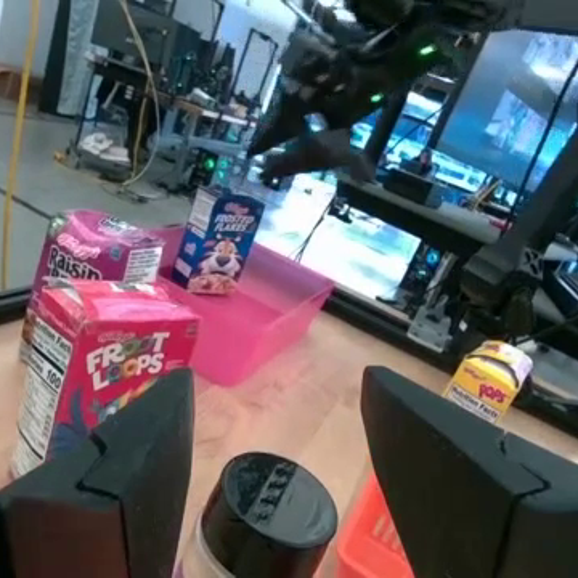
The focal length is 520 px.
From the camera's view, the red carton near column 101, row 394 is located, with respect to the hand, on the left.
If the robot picked up the dark can near column 267, row 506, it would carry it to the red carton near column 101, row 394 by moving it to the left in the frame.
Vertical direction of the dark can near column 267, row 506 from the red carton near column 101, row 394 in the frame: down
the dark can near column 267, row 506 is the destination; in depth from the camera, the red carton near column 101, row 394 goes closer
